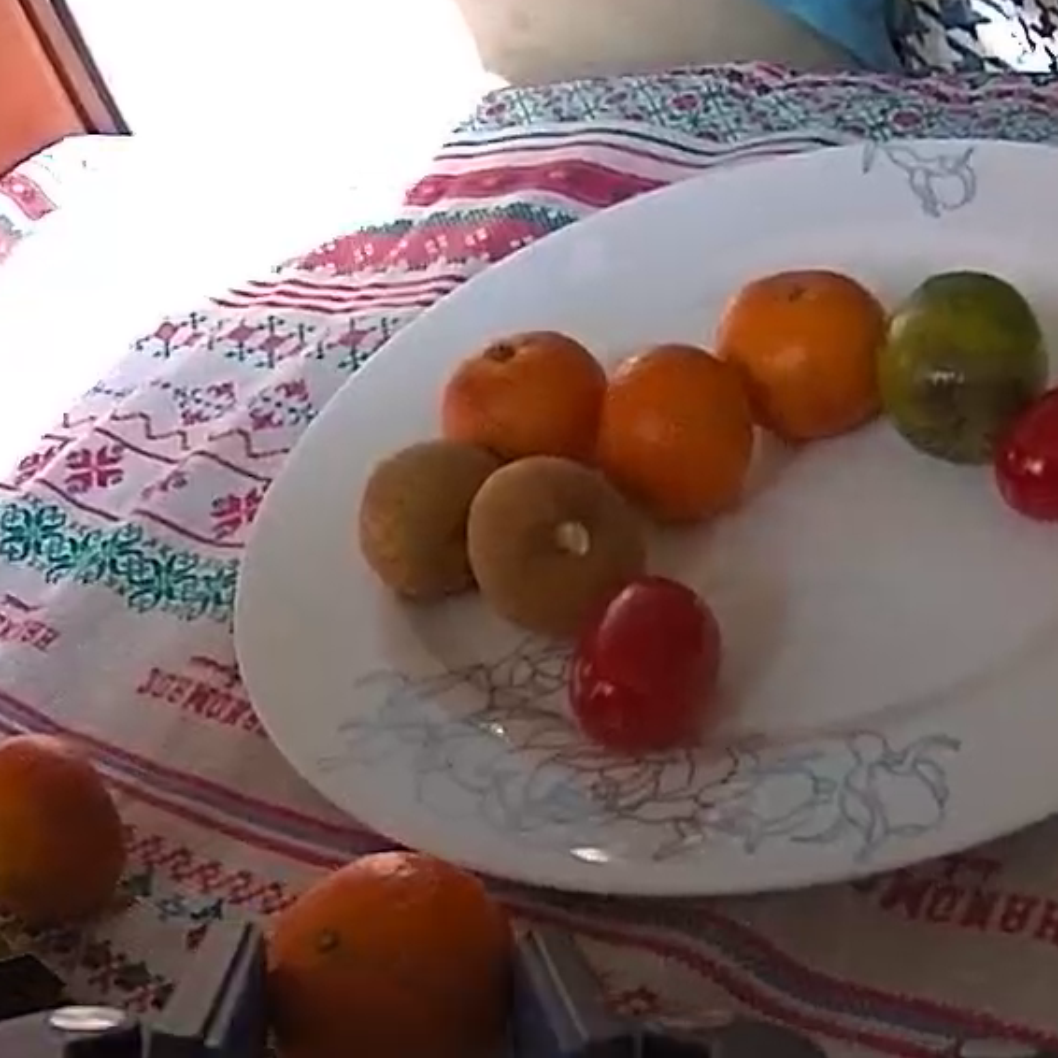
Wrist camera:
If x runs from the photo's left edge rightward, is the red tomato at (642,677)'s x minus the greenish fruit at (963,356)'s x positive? no
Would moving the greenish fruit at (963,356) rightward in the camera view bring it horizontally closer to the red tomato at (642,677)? no
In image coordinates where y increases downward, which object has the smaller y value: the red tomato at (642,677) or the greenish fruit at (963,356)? the greenish fruit
